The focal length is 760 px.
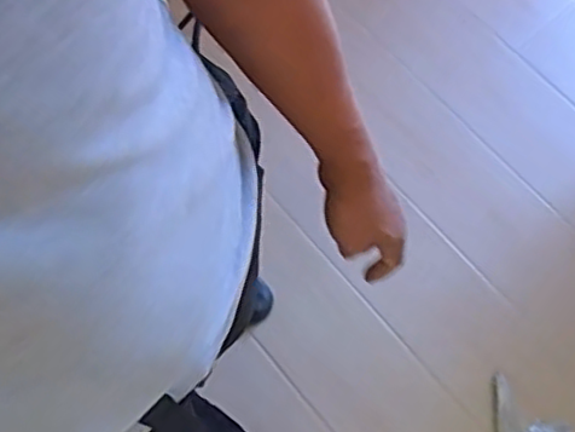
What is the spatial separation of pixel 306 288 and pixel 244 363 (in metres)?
0.170

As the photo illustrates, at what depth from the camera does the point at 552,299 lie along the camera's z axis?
4.596 feet

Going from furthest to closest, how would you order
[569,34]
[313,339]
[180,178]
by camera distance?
[569,34] → [313,339] → [180,178]

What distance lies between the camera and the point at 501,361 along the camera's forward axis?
4.506ft

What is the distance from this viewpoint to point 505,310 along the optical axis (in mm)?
1400

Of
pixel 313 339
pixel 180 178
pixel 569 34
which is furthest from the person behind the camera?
pixel 569 34

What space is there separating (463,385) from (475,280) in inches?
7.48

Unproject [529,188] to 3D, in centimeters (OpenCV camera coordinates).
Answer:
(47.8, -5.6, 147.3)

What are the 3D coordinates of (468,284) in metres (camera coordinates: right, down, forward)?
(0.337, 0.125, 1.414)

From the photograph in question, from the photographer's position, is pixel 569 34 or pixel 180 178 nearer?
pixel 180 178

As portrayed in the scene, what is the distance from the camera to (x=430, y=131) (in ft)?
4.867

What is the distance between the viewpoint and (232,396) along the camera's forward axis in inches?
54.12

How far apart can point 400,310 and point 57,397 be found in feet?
3.594

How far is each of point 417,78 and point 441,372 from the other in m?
0.571

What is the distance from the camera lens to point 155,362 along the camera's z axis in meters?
0.399

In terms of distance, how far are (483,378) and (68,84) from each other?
1.240 m

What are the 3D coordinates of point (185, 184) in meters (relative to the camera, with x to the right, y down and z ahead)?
(-0.048, -0.016, 0.368)

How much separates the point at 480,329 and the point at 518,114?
17.39 inches

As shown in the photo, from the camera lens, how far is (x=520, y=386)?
1357mm

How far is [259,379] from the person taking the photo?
1378mm

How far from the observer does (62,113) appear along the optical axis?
250 millimetres
